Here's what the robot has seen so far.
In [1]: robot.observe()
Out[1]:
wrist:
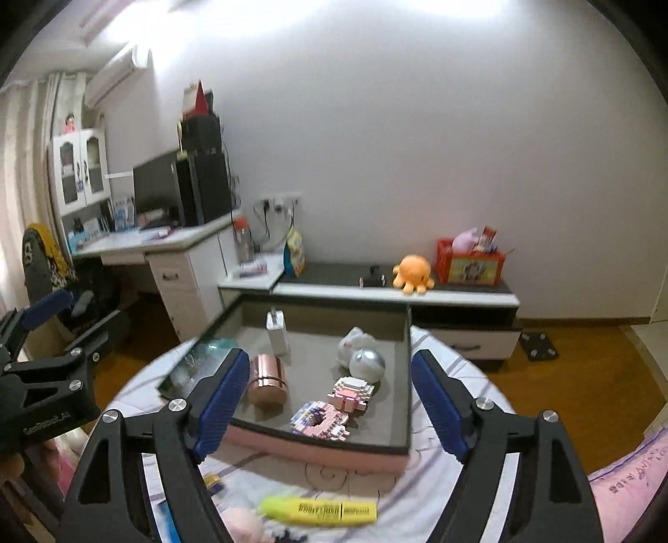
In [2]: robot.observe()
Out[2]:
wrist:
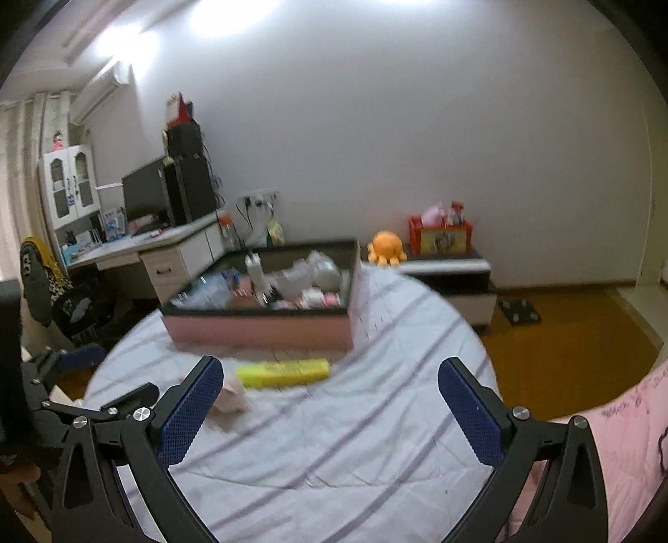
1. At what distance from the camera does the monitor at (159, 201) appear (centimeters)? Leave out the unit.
132
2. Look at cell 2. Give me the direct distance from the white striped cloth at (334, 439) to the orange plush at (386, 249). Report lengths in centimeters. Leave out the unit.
106
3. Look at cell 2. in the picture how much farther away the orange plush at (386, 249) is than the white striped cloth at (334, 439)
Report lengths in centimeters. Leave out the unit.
98
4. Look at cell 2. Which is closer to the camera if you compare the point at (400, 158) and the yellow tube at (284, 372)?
yellow tube at (284, 372)
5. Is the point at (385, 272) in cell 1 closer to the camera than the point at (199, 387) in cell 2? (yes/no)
no
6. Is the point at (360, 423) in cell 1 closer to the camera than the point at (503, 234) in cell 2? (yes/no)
yes
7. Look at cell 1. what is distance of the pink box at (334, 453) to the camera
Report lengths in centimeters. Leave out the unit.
19
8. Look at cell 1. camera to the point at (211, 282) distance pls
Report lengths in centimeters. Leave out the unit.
115
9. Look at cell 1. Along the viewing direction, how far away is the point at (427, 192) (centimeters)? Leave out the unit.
114
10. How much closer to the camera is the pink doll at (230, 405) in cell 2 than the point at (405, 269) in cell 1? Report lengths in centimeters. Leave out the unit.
87
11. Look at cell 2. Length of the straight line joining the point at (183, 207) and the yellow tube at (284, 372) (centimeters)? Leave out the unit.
126
